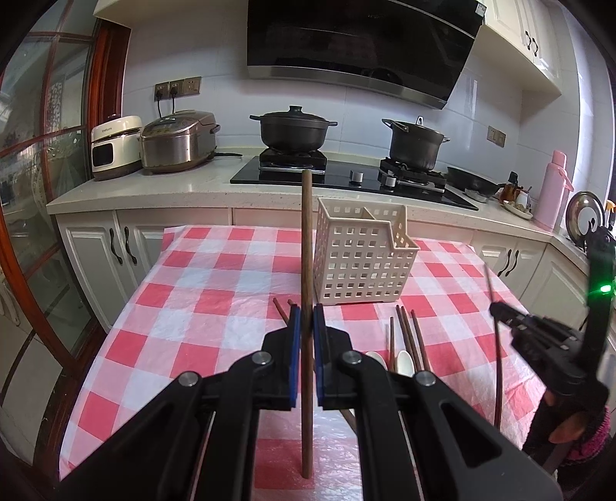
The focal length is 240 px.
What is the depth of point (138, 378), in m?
0.21
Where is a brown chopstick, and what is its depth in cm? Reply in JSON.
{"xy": [486, 270], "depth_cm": 50.5}
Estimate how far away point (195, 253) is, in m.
0.46
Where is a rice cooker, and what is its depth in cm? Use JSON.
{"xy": [116, 150], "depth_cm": 61.4}
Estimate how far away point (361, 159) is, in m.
1.04
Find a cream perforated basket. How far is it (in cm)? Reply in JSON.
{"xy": [364, 251], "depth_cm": 31.7}
